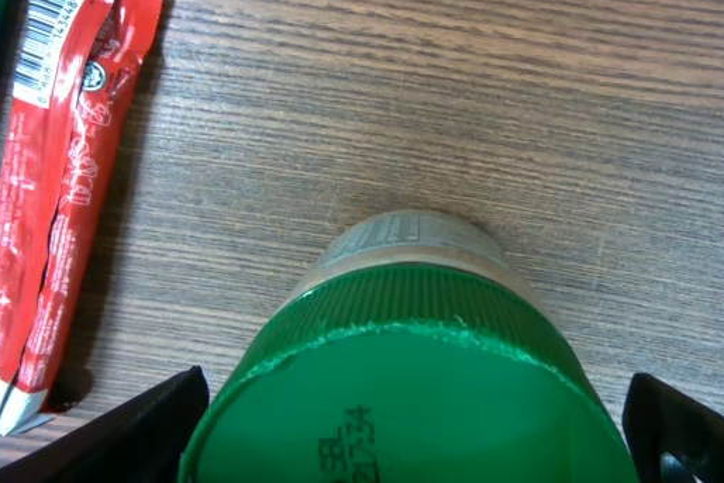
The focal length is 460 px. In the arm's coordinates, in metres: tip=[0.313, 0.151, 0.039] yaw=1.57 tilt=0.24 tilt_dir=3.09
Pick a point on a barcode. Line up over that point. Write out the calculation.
Barcode: pixel (55, 2)
Spot straight below the gripper: (413, 308)
Error right in the image ≈ -0.095 m
Error up in the image ≈ 0.088 m
Image right, in the arm's axes = (cos(yaw), sin(yaw)) = (cos(1.57), sin(1.57)) = (0.001, 1.000)
Image up, in the arm's axes = (-sin(yaw), cos(yaw)) = (-1.000, 0.001)
Move = error right * image right + error up * image up = -0.095 * (0.001, 1.000) + 0.088 * (-1.000, 0.001) = (-0.088, -0.095) m
New position = tip + move = (0.313, 0.151) + (-0.088, -0.095) = (0.225, 0.056) m
Length of the move = sqrt((-0.088)^2 + (-0.095)^2) = 0.129 m
Lined up already (within 0.02 m)? 0.129 >= 0.02, so no
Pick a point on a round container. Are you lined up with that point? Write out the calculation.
Round container: pixel (409, 382)
Spot straight below the gripper: (413, 308)
Error right in the image ≈ -0.001 m
Error up in the image ≈ 0.022 m (as if seen from straight overhead; perspective puts the point's pixel below the landing spot)
Image right, in the arm's axes = (cos(yaw), sin(yaw)) = (cos(1.57), sin(1.57)) = (0.001, 1.000)
Image up, in the arm's axes = (-sin(yaw), cos(yaw)) = (-1.000, 0.001)
Move = error right * image right + error up * image up = -0.001 * (0.001, 1.000) + 0.022 * (-1.000, 0.001) = (-0.022, -0.001) m
New position = tip + move = (0.313, 0.151) + (-0.022, -0.001) = (0.291, 0.150) m
Length of the move = sqrt((-0.022)^2 + (-0.001)^2) = 0.022 m
Lined up (within 0.02 m)? 0.022 >= 0.02, so no
